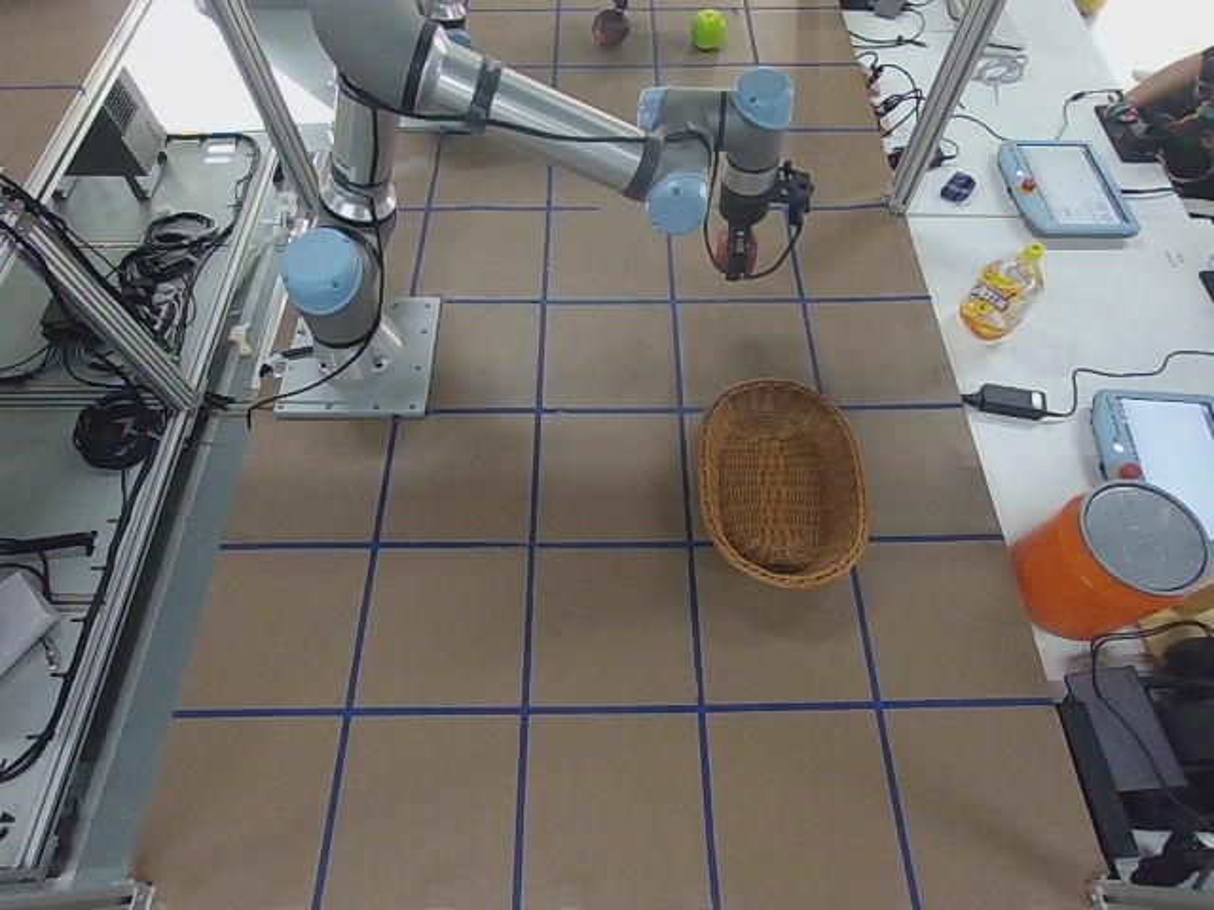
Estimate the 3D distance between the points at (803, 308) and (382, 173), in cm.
75.3
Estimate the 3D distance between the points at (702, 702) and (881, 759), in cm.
23.7
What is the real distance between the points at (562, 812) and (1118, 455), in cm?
106.1
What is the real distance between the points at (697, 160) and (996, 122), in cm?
125.0
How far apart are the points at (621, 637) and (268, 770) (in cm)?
49.2
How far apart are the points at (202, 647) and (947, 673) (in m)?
1.04
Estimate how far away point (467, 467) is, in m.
1.13
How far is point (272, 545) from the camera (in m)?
1.06
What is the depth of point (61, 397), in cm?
196.9
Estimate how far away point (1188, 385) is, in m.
1.28
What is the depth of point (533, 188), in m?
1.45
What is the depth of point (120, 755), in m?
1.68
